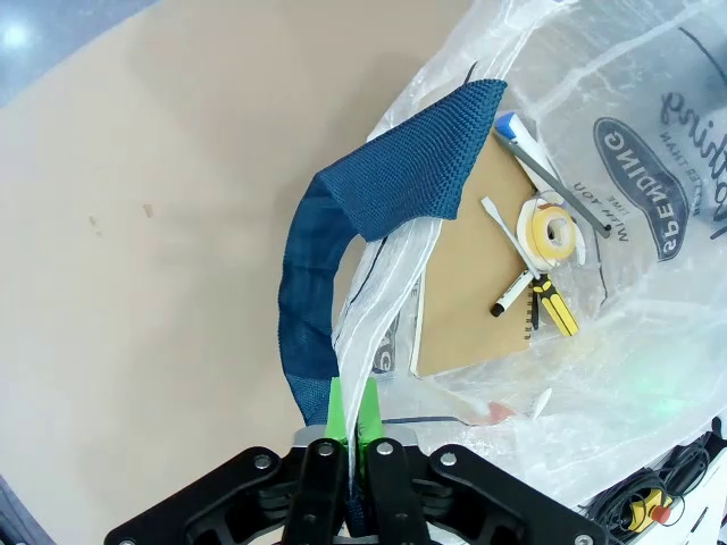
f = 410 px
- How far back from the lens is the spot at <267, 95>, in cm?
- 33.4cm.
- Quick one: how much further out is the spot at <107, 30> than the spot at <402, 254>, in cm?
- 15.8cm.
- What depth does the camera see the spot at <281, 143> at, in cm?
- 34.4cm.
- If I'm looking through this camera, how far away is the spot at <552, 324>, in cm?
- 27.2cm.
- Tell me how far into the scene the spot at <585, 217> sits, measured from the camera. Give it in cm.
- 25.0cm.
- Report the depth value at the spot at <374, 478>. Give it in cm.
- 8.9cm.
